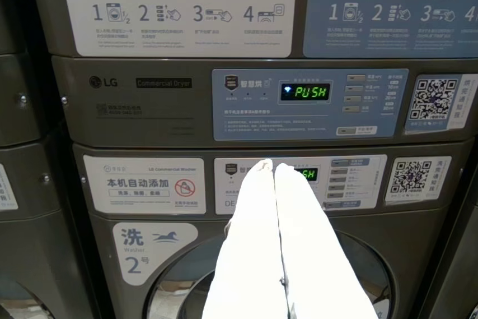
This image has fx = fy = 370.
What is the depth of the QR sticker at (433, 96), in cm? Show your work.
Real size ≈ 6.2 cm
Endpoints: (433, 79), (433, 119)
Apparent size = 119 - 79 = 40 px
Depth = focal length × real size / apparent size = 370 × 6.2 / 40 = 57.4 cm
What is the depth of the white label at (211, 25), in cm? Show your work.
Real size ≈ 28.4 cm
Endpoints: (71, 25), (293, 25)
Apparent size = 293 - 71 = 222 px
Depth = focal length × real size / apparent size = 370 × 28.4 / 222 = 47.3 cm
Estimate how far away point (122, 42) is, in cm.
48.0
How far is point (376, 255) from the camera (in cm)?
71.9
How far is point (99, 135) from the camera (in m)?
0.548
